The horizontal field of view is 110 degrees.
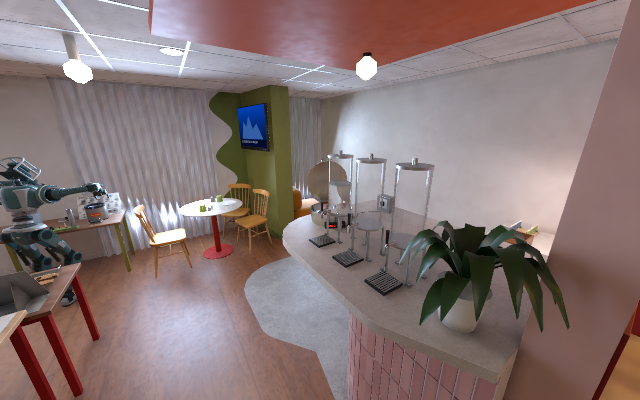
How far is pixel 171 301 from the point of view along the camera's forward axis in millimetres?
2506

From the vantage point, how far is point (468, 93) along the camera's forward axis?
8.205 ft

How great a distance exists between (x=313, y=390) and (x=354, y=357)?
1.814 feet

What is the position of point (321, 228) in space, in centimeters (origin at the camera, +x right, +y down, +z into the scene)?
(1.1, 20.5, 163.8)

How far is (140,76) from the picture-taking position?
8.941ft

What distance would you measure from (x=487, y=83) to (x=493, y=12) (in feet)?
5.470

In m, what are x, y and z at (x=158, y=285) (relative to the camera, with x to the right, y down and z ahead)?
(-1.966, 1.041, 2.769)

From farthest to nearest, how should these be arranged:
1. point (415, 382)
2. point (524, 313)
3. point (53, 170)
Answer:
point (53, 170), point (415, 382), point (524, 313)

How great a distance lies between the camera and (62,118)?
281.4cm

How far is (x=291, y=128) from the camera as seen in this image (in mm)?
4485

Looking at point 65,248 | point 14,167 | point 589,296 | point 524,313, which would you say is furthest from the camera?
point 65,248

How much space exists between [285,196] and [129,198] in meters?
2.261

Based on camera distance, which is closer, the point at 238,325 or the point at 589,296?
the point at 589,296

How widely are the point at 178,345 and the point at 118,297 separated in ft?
3.956

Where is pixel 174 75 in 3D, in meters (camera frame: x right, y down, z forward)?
(-1.718, -1.470, 2.686)

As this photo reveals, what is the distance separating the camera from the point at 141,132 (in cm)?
326.7

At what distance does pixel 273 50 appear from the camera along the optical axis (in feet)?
4.857

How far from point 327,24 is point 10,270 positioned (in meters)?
4.769

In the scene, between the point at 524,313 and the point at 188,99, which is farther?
the point at 188,99

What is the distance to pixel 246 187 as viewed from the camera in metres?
4.088

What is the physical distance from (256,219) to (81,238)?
96.11 inches

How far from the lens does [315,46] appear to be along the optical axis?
1.415 m
